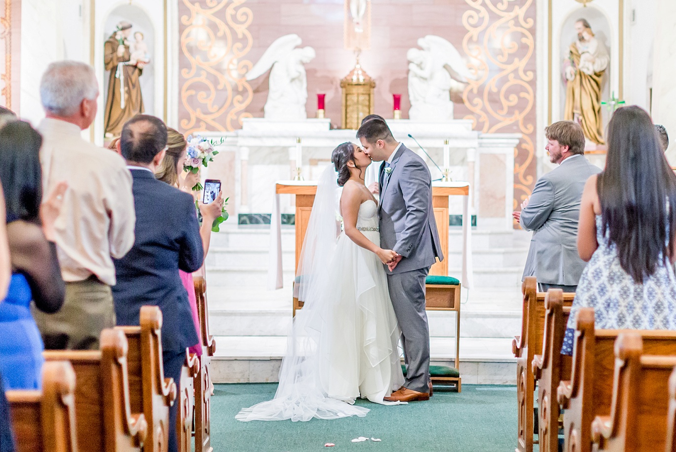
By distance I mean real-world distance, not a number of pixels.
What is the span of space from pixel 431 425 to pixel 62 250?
2568 mm

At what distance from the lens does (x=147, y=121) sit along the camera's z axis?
320 cm

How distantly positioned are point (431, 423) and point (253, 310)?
2445mm

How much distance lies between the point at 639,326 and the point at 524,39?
890cm

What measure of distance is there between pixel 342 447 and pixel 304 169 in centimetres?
597

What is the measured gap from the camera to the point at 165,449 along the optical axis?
315cm

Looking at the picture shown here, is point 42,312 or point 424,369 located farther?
point 424,369

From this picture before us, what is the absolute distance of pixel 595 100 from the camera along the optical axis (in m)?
11.0

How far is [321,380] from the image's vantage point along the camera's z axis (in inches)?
202

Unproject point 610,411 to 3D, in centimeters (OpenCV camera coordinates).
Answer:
(93, 63, 294)

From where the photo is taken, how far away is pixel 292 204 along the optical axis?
10.0m

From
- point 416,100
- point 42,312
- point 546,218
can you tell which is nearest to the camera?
point 42,312

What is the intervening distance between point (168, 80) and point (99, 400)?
30.5 ft

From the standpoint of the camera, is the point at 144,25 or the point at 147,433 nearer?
the point at 147,433

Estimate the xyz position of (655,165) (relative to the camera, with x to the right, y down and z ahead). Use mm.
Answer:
(1120, -214, 3031)

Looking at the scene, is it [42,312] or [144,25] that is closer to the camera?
[42,312]

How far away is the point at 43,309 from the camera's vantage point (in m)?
2.24

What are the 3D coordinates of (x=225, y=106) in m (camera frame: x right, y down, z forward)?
(-1.49, -1.58, 11.49)

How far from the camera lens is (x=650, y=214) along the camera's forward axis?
9.98ft

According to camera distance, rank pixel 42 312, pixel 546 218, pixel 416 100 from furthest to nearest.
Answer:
pixel 416 100, pixel 546 218, pixel 42 312

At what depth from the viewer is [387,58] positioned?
37.6ft

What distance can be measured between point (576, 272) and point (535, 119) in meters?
7.27

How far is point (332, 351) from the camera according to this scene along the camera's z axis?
5.10 m
